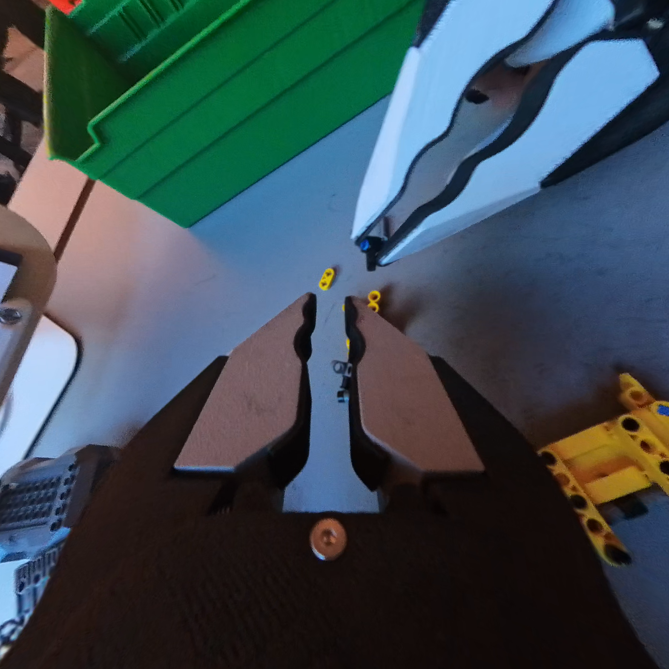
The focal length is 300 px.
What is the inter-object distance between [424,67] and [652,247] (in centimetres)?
15.1

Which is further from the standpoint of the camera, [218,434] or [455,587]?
[218,434]

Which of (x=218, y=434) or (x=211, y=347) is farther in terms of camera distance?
(x=211, y=347)

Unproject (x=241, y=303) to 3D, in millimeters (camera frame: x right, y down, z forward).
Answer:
(-73, -25, 235)

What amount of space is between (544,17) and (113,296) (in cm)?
34.4

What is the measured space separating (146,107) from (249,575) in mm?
240

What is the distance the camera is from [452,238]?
19.1 centimetres

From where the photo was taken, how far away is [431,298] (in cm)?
18.6

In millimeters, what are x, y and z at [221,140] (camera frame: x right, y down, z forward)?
(-82, -141, 215)

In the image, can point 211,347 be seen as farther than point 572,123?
Yes

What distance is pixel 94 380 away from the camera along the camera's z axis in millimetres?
267

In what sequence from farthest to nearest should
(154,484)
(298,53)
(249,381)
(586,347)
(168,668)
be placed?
(298,53) → (586,347) → (249,381) → (154,484) → (168,668)

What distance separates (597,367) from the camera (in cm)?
15.0

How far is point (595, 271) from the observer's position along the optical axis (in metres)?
0.16

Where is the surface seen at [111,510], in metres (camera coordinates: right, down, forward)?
(-0.042, 0.033, 0.058)

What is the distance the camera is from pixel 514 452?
0.225 feet

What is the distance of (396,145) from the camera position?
0.10 metres

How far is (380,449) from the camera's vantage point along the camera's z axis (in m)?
0.07

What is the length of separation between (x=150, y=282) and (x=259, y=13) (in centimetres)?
21.4

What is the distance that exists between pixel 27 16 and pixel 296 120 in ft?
6.91

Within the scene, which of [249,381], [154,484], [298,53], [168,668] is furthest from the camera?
[298,53]

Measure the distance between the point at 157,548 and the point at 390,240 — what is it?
0.398 ft

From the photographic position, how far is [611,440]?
0.415ft
